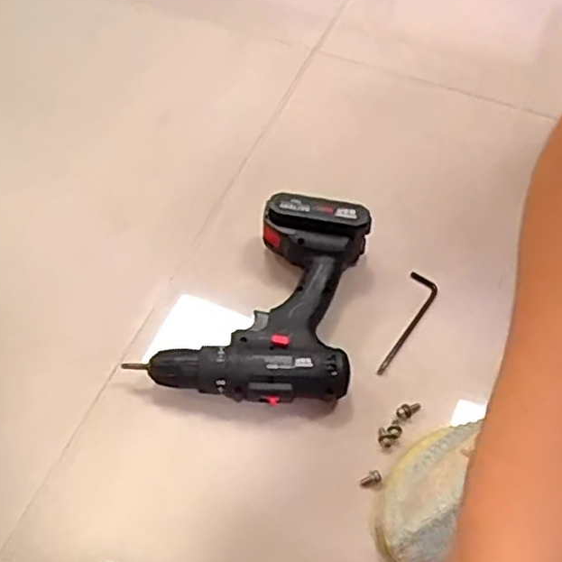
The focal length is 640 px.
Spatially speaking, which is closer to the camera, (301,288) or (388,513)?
(388,513)

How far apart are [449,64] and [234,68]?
0.724 m

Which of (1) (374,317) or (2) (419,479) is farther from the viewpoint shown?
(1) (374,317)

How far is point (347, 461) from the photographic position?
575mm

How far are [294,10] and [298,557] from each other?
1486 mm

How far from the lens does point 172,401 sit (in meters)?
0.598

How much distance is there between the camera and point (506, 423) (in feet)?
0.743

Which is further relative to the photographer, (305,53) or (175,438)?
(305,53)

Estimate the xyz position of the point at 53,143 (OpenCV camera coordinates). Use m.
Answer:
(-0.517, -0.312, 1.444)

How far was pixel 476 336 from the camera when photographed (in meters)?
0.627

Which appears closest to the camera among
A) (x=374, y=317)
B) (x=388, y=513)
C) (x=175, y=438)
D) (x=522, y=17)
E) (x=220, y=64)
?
(x=388, y=513)

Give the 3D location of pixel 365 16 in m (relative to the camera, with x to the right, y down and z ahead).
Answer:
(0.220, -0.691, 1.715)

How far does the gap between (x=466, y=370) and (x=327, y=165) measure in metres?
0.299

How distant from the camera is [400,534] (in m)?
0.498

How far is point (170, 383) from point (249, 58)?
46.78 inches

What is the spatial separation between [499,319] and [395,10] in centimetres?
136.4

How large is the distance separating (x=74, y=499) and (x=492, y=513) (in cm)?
42.1

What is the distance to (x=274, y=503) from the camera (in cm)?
56.0

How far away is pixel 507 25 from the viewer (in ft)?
6.341

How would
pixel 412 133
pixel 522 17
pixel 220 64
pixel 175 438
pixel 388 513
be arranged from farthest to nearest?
1. pixel 522 17
2. pixel 220 64
3. pixel 412 133
4. pixel 175 438
5. pixel 388 513

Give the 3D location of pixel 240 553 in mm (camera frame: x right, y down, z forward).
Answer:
(-35, 231, 539)

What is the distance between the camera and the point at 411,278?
68.2 cm

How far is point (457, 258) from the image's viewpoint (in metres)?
0.693
